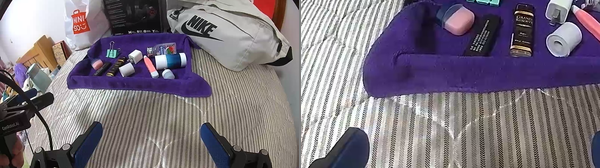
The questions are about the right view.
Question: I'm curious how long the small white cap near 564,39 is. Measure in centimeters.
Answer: 4.2

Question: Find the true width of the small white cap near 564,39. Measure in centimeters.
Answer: 2.8

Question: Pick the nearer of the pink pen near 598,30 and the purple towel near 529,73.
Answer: purple towel

